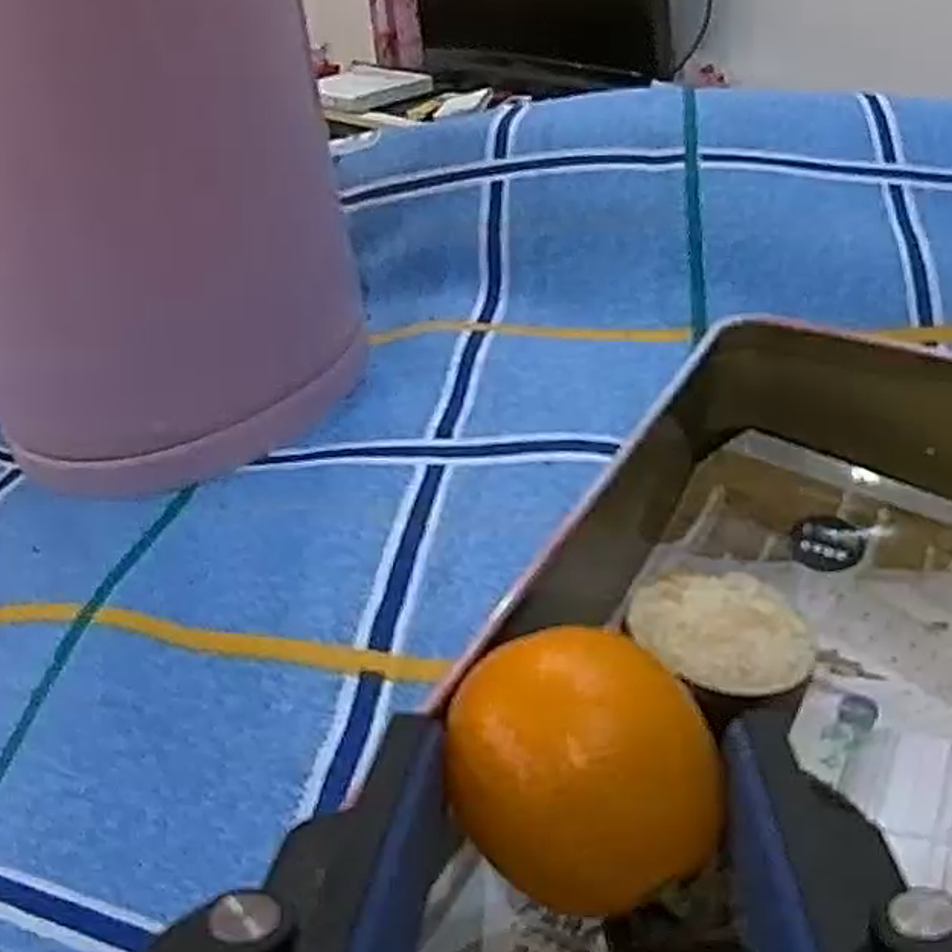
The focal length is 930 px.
is the orange @ 587,780 thinner than 75 mm across
Write 1 for yes and 0 for no.
1
farther from camera: the orange @ 587,780 or the tall mauve cylinder? Answer in a sentence.
Between the orange @ 587,780 and the tall mauve cylinder, the greater distance from the camera belongs to the tall mauve cylinder.
